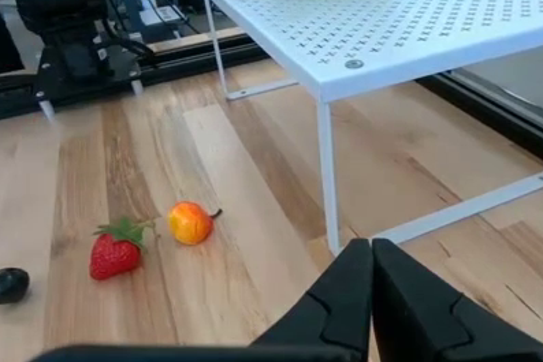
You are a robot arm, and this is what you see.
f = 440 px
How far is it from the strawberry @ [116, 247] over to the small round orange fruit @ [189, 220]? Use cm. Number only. 5.1
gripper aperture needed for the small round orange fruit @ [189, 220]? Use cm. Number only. 3.2
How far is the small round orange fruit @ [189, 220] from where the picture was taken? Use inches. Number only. 12.8
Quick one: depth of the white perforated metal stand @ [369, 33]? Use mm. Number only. 280
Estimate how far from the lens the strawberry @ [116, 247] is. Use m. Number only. 0.303
